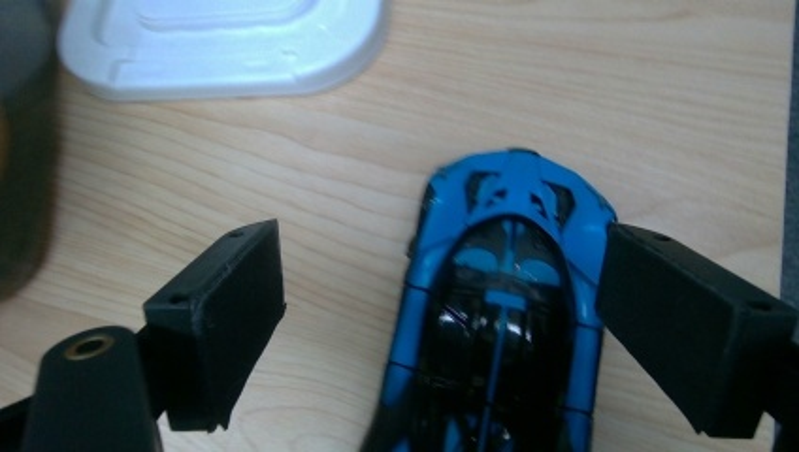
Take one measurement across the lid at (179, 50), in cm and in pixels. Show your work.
True size ~ 16.3 cm
Opposite edges: (59, 50), (379, 50)
Apparent size = 379 - 59 = 320 px
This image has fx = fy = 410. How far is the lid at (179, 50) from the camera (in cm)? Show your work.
Depth = focal length * true size / apparent size = 410 * 16.3 / 320 = 20.9 cm
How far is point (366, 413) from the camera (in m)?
0.14
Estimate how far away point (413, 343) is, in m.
0.13
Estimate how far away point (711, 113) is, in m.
0.17
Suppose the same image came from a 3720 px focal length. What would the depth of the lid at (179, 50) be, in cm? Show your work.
Depth = focal length * true size / apparent size = 3720 * 16.3 / 320 = 189.5 cm
